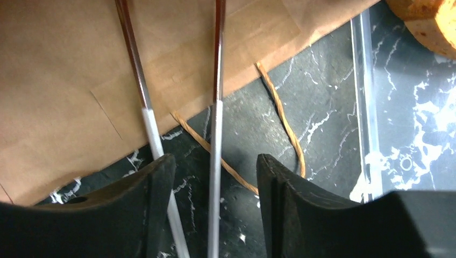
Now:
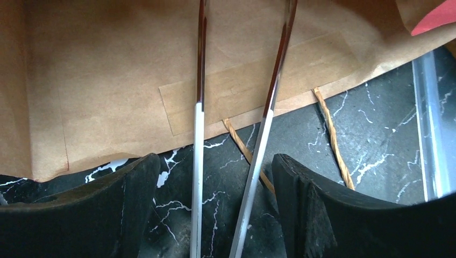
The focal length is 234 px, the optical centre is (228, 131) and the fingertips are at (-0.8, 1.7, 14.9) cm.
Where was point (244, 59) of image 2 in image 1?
[180, 38]
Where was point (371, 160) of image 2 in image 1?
[318, 119]
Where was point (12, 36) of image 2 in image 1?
out of view
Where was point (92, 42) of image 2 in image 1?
out of view
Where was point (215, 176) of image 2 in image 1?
[182, 164]
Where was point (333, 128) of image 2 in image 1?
[278, 100]
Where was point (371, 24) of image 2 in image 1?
out of view
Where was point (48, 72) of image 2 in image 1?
out of view
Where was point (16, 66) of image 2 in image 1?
out of view
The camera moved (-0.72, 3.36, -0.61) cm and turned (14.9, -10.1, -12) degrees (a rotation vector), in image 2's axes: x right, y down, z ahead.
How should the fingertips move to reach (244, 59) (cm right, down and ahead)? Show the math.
In image 1: (180, 38)
Lens distortion: small
With the camera's turn undone = (180, 38) rotated by (-14.9, 10.1, 12) degrees = (236, 101)
Shift in y = 101 − 59 = 42 px
Pixels from centre = 101 − 131 = -30 px
Depth = (focal length × move down − pixels from centre × move ahead) ÷ shift = (234 × 3.36 − (-30) × (-0.61)) ÷ 42 = (786.24 − 18.3) ÷ 42 = 767.94 ÷ 42 = 18.3 cm
Right of the camera = (x − centre x) × depth ÷ focal length = (244 − 228) × 18.3 ÷ 234 = 1.3 cm
Down from the camera = (y − centre y) × depth ÷ focal length = (59 − 131) × 18.3 ÷ 234 = -5.6 cm
Offset = (right, down, depth) − fingertips = (1.3, -5.6, 18.3) − (-0.8, 1.7, 14.9) = (2.1, -7.3, 3.4) cm
Between the fingers? no
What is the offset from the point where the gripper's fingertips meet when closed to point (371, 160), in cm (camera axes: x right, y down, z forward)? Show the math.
In image 1: (318, 119)
Lens distortion: small
With the camera's turn undone = (318, 119) rotated by (-14.9, 10.1, 12) degrees = (367, 208)
Shift in y = 208 − 160 = 48 px
Pixels from centre = 208 − 131 = 77 px
Depth = (focal length × move down − pixels from centre × move ahead) ÷ shift = (234 × 3.36 − 77 × (-0.61)) ÷ 48 = (786.24 − (-46.97)) ÷ 48 = 833.21 ÷ 48 = 17.4 cm
Right of the camera ≈ 10.8 cm
Down from the camera ≈ 2.2 cm
Offset = (right, down, depth) − fingertips = (10.8, 2.2, 17.4) − (-0.8, 1.7, 14.9) = (11.6, 0.5, 2.5) cm
Between the fingers? no
